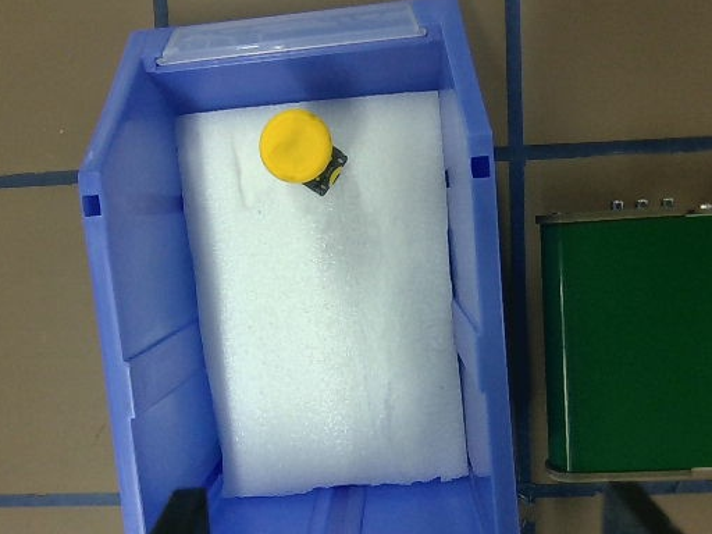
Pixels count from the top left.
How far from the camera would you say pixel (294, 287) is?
Depth: 42 centimetres.

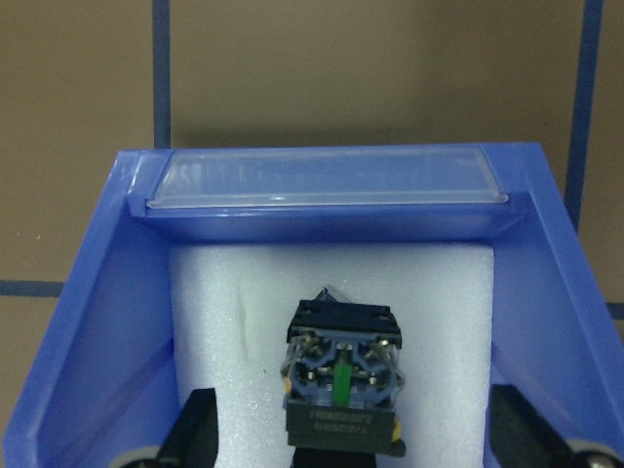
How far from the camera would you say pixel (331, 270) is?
Depth: 24 centimetres.

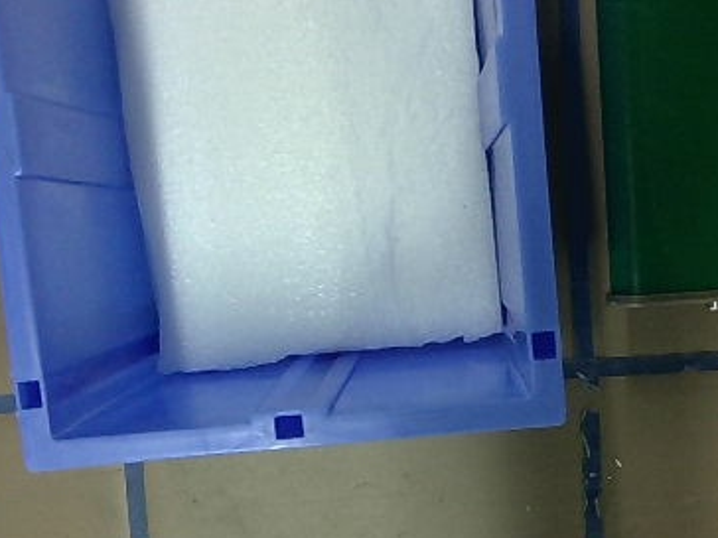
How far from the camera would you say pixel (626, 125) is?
Depth: 38 centimetres.

